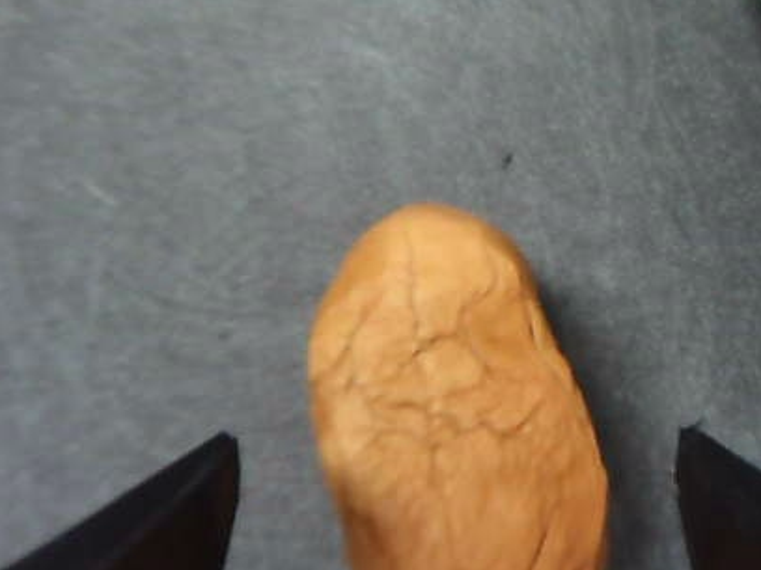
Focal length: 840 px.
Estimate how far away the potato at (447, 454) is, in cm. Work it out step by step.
True span: about 4.9 cm
Endpoints: (326, 486), (590, 417)
Span in the image = sqrt((590 - 326)^2 + (486 - 417)^2) = 273 px
Distance = focal length * true span / span in the image = 840 * 4.9 / 273 = 15.1 cm
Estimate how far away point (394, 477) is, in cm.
14.4
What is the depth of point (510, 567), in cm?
14.0
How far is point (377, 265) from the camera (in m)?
0.162
